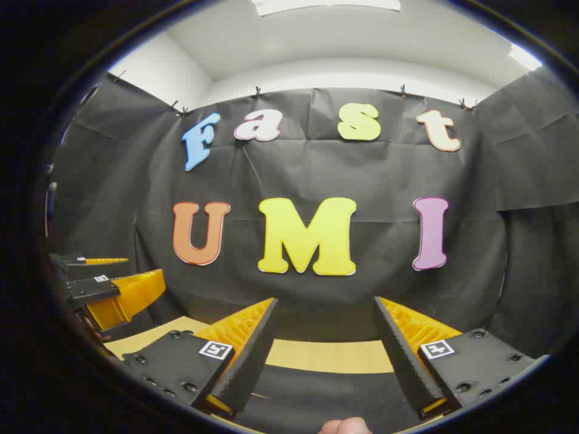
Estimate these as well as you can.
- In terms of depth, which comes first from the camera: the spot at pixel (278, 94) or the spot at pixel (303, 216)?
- the spot at pixel (303, 216)
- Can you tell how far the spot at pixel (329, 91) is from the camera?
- 79.9 cm
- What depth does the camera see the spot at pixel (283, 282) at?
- 63.6 cm
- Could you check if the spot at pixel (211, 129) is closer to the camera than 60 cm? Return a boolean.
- false
